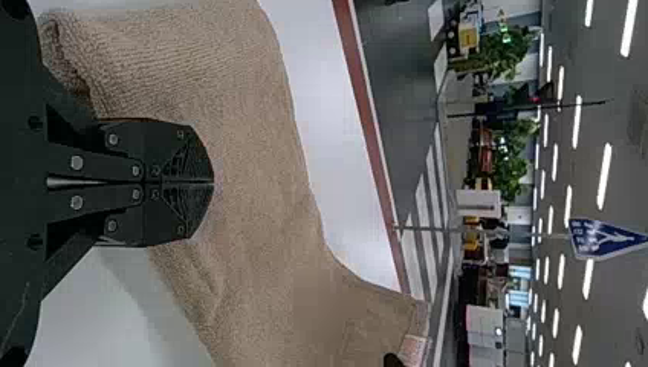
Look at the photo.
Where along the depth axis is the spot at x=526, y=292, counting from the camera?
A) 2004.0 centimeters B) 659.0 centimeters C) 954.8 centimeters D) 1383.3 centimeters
C)
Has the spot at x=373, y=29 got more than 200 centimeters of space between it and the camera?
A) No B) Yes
B)
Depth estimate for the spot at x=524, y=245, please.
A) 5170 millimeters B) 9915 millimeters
B)
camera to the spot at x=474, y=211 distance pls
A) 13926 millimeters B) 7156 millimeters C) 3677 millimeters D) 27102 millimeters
B)
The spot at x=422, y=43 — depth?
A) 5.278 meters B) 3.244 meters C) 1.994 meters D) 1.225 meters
A)
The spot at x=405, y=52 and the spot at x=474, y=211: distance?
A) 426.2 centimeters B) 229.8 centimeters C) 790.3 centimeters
A)
